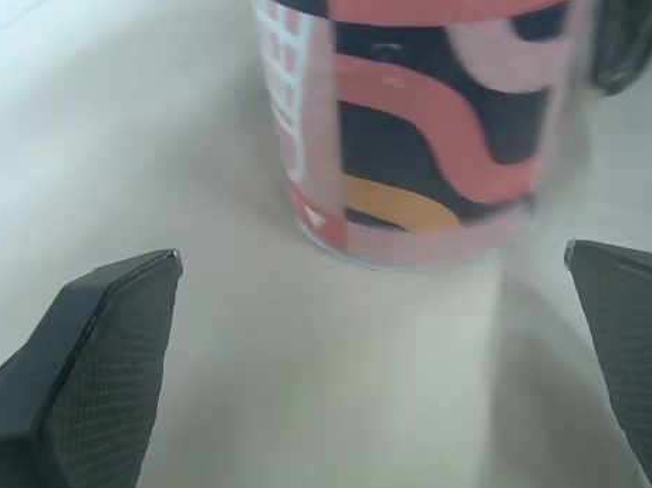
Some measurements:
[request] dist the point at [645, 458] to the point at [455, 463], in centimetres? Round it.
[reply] About 3 cm.
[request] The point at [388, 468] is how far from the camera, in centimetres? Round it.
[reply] About 10 cm.
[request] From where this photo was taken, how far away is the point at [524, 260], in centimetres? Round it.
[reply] About 13 cm.
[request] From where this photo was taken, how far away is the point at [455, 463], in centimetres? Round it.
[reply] About 10 cm.
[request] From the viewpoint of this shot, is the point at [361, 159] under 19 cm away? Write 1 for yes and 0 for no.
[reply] 1
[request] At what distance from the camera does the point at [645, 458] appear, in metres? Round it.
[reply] About 0.08 m.
